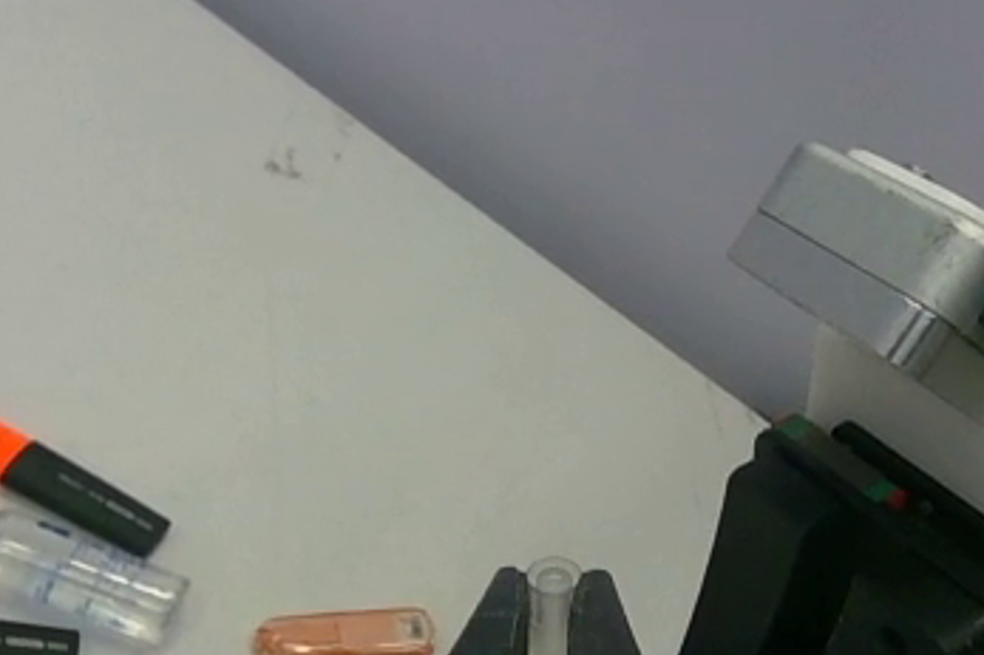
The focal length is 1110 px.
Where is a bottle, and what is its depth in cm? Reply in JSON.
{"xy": [26, 557], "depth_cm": 46.8}
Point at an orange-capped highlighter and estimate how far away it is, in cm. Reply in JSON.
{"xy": [1, 452], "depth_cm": 50.5}
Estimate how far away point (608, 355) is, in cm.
77.1
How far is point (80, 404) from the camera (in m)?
0.556
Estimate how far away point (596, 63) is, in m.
0.769
